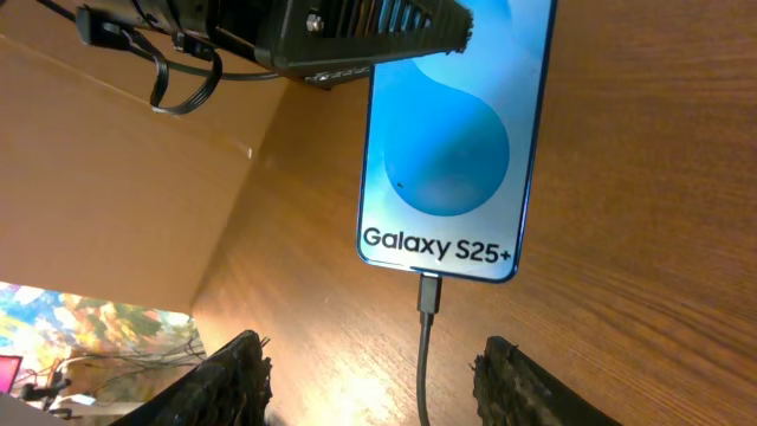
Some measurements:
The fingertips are 221 millimetres off the table.
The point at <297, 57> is 237 millimetres above the table.
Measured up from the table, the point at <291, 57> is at 239 millimetres.
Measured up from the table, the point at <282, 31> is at 246 millimetres.
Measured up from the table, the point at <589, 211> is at 0 millimetres.
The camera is 290 millimetres above the table.
